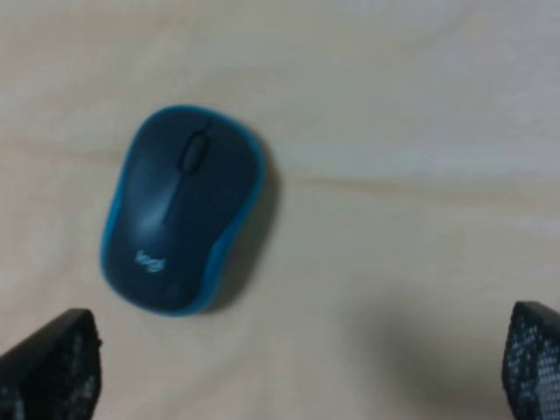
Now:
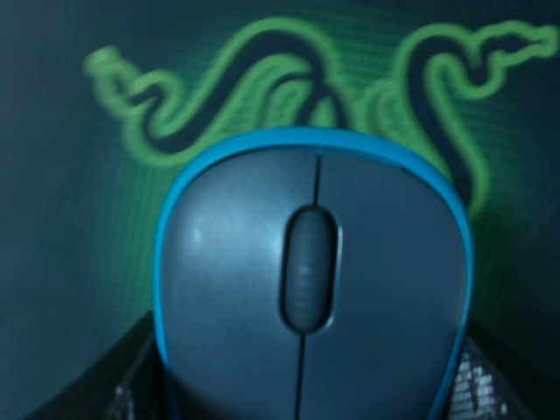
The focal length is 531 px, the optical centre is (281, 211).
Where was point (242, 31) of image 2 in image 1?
out of view
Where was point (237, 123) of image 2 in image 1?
out of view
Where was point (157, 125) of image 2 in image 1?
out of view
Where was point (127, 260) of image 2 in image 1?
out of view
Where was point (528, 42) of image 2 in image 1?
out of view
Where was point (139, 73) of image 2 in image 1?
out of view
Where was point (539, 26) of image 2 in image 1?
out of view
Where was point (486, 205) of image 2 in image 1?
out of view
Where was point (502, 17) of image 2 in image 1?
out of view
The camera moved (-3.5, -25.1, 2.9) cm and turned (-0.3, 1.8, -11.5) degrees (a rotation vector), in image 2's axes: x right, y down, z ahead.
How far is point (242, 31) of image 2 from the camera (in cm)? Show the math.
Same point in image 1: out of view, so can't triangulate
Estimated depth ≈ 18.7 cm
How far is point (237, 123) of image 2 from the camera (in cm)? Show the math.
Same point in image 1: out of view, so can't triangulate
Estimated depth ≈ 19.0 cm
